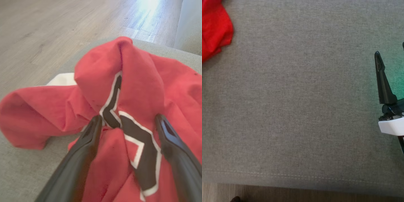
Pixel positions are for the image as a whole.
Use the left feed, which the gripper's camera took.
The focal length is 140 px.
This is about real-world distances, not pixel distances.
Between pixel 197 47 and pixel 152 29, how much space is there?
2.387ft

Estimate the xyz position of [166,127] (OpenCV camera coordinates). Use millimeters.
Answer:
(43, 17, 82)

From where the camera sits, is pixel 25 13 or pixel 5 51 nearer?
pixel 5 51

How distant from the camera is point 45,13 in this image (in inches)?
45.86

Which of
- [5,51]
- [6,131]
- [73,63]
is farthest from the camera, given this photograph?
[5,51]

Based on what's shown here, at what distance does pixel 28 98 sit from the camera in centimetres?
11.8

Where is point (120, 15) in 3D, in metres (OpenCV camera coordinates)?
(0.160, -0.684, 1.103)

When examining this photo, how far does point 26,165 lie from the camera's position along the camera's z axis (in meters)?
0.14

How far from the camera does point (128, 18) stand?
3.523 ft

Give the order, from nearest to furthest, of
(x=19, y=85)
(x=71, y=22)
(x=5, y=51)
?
(x=19, y=85), (x=5, y=51), (x=71, y=22)

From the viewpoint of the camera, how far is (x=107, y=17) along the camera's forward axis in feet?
3.58

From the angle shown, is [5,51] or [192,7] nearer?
[192,7]

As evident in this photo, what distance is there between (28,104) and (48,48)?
0.87m

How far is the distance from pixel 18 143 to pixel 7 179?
3.4 cm

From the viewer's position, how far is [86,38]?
93.2 cm

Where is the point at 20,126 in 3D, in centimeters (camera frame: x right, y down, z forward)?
(-6.4, 2.1, 12.3)

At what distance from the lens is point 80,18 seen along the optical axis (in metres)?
1.09

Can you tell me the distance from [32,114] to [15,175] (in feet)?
0.20

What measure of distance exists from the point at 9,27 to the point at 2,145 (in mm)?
1183

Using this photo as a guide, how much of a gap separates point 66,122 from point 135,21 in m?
1.16

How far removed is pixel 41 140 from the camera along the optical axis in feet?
0.46

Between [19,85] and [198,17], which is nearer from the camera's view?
[198,17]

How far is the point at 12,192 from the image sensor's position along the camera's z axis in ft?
0.41
